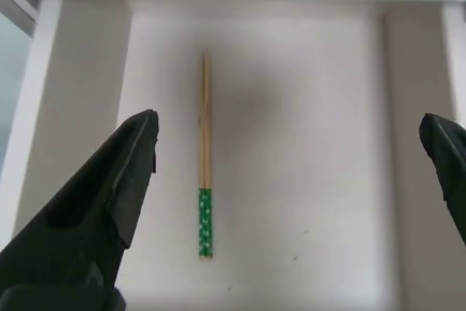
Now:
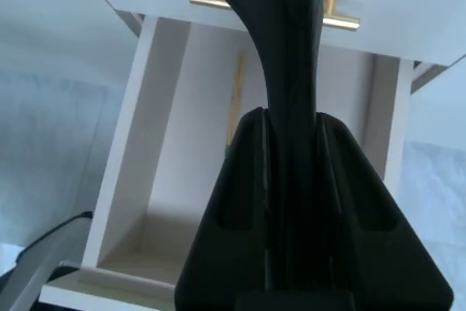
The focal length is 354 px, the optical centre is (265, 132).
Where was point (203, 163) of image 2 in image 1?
[168, 219]
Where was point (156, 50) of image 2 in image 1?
[65, 50]
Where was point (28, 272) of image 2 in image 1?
out of view
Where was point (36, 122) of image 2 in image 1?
out of view
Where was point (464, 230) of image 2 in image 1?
out of view
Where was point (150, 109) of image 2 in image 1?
[65, 145]
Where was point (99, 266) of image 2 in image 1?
out of view
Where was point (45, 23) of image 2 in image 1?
out of view
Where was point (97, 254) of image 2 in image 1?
out of view
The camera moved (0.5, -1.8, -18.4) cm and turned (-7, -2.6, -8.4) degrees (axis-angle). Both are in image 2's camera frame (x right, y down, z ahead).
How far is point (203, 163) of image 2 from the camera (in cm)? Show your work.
In image 1: (168, 219)
Lens distortion: small
With the camera's turn undone = (168, 219) rotated by (7, 2.6, 8.4) degrees = (179, 160)
Disparity in x = 179 − 203 = -24 px
Pixels from centre = 179 − 265 = -86 px
Depth = (focal length × move right − pixels from centre × move ahead) / disparity = (354 × 0.5 − (-86) × (-18.4)) / (-24) = (177 − 1582.4) / (-24) = -1405.4 / (-24) = 58.6 cm
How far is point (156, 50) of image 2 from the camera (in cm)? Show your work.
In image 1: (65, 50)
Lens distortion: small
With the camera's turn undone = (65, 50) rotated by (7, 2.6, 8.4) degrees = (95, -23)
Disparity in y = -23 − 50 = -73 px
Pixels from centre = -23 − 132 = -155 px
Depth = (focal length × move down − pixels from centre × move ahead) / disparity = (354 × (-1.8) − (-155) × (-18.4)) / (-73) = (-637.2 − 2852) / (-73) = -3489.2 / (-73) = 47.8 cm
